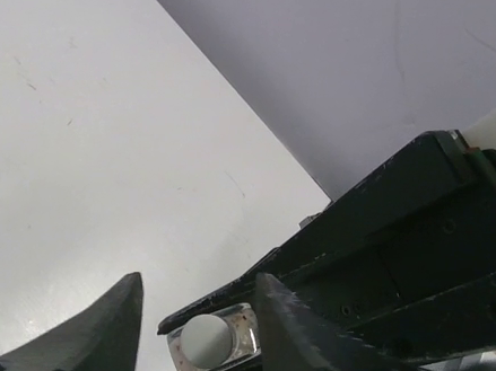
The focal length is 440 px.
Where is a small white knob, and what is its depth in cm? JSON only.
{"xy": [207, 339], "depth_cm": 16.0}
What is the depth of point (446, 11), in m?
0.543
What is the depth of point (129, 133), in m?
0.630
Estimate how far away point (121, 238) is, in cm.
57.1
